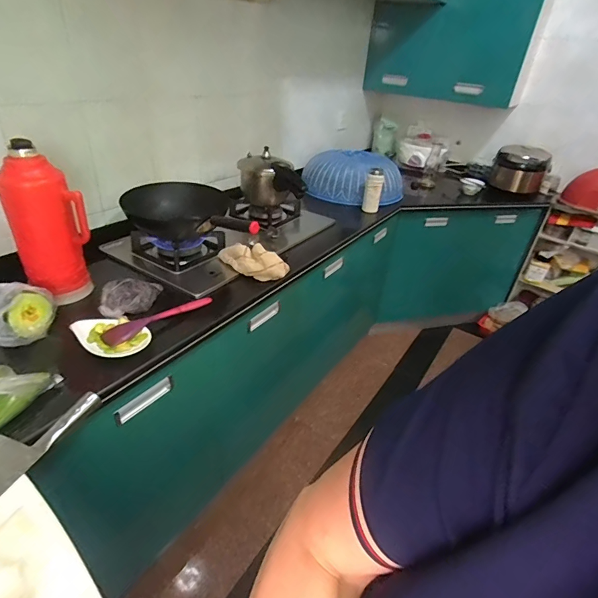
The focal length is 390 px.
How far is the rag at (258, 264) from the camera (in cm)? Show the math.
Edge pixels: (229, 246), (282, 278)
Physical size ≈ 17.4 cm
Size in the image = √((282 - 229)² + (278 - 246)²) = 62 px
Distance from the camera = focal length × physical size / size in the image = 390 × 17.4 / 62 = 109.5 cm
